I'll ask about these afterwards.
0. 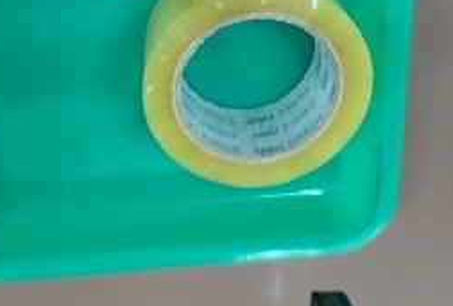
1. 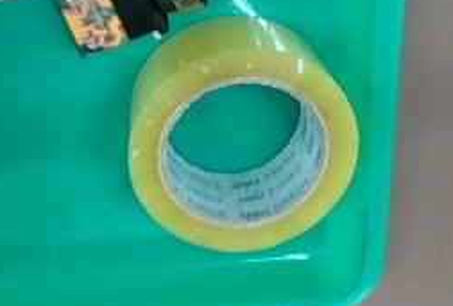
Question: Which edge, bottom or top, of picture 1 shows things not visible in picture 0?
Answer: top

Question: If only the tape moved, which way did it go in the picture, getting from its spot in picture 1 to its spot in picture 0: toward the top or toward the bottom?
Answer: toward the top

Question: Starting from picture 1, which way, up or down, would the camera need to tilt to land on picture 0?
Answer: down

